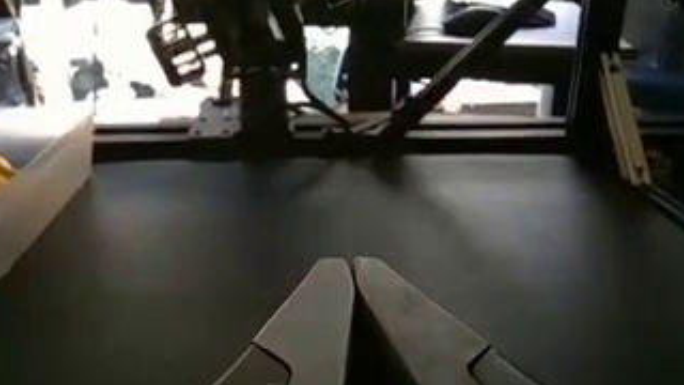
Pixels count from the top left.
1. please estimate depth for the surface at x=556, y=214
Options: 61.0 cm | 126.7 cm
61.0 cm
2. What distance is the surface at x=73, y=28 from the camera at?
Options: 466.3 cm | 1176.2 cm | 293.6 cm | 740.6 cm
293.6 cm
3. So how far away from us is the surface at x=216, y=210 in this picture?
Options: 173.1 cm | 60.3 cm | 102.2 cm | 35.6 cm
60.3 cm
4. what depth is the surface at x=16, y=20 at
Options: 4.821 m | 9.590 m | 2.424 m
2.424 m
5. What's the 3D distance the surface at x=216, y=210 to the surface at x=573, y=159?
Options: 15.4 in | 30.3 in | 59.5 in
15.4 in
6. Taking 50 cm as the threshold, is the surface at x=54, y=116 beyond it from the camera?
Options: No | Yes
Yes
